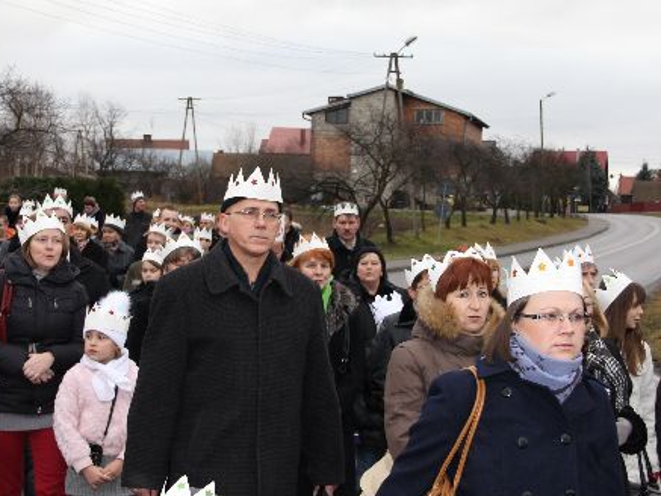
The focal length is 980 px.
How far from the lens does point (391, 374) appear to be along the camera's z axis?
4.36 metres

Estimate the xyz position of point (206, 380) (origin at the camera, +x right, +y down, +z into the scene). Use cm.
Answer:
(-48, 51, 380)

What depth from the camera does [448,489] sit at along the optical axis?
9.11 feet

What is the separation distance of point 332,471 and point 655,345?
1269cm

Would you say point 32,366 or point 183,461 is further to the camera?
point 32,366

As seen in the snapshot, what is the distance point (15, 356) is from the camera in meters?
5.36

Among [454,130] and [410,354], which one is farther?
[454,130]

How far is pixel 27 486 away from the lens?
6.16 metres

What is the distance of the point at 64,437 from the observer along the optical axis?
16.8 ft

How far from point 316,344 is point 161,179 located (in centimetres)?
6183

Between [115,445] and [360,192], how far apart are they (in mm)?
37229

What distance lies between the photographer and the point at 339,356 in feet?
19.1

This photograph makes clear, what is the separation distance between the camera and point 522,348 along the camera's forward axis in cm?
288

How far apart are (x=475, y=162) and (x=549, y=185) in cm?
1655

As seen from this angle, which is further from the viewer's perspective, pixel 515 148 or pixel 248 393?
pixel 515 148

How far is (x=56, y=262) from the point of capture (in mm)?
5645

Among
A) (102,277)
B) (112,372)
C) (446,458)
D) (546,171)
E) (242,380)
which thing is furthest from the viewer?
(546,171)

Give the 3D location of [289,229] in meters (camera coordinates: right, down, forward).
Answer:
(-0.45, -0.21, 10.93)

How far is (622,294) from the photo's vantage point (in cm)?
583

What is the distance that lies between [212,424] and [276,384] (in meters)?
0.29

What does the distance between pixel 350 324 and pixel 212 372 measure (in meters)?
2.22

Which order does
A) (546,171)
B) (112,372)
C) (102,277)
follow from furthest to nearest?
1. (546,171)
2. (102,277)
3. (112,372)

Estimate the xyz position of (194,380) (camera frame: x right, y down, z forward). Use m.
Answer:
(-0.53, 0.52, 3.82)
